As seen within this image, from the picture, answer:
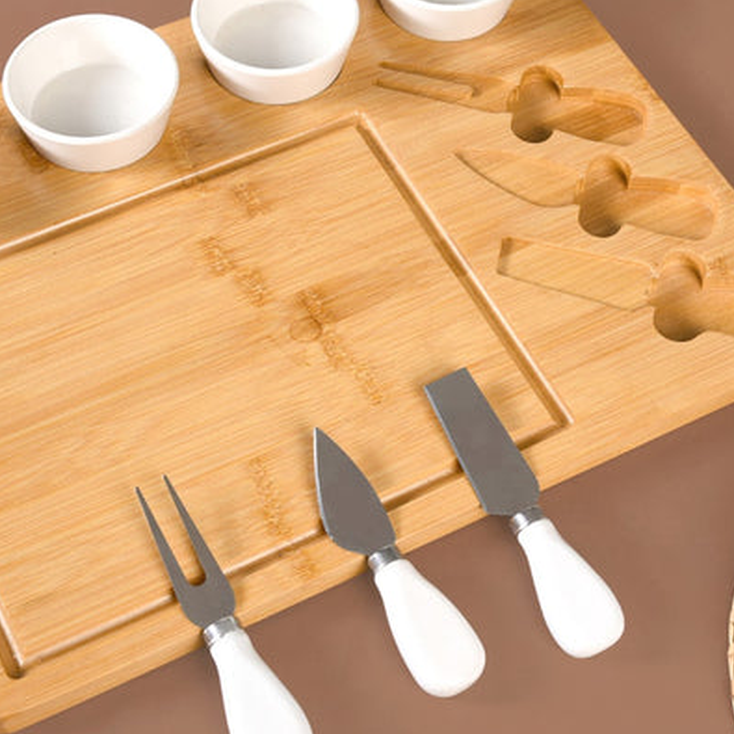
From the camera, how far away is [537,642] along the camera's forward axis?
0.67 meters

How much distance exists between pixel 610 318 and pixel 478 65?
0.20m

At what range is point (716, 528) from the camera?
700 mm

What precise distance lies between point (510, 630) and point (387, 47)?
1.27 ft

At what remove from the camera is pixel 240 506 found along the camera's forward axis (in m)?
0.67

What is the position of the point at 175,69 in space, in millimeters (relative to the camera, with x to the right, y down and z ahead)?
(-116, -181, 757)

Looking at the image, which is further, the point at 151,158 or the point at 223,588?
the point at 151,158

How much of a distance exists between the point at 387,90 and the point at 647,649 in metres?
0.38

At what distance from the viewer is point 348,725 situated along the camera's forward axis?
641mm

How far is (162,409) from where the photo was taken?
693mm

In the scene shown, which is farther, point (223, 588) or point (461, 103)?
point (461, 103)

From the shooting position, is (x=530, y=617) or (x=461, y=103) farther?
(x=461, y=103)

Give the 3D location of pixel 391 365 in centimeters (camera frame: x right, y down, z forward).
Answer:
(1, 0, 72)

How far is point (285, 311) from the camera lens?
731 mm

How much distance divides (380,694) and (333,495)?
10cm

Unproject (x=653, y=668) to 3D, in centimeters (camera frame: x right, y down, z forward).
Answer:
(15, 15, 66)

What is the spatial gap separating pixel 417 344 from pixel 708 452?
176 mm

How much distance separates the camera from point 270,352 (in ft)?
2.35

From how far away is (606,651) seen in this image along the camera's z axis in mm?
665

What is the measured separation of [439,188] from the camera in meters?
0.77

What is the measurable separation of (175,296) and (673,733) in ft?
1.18
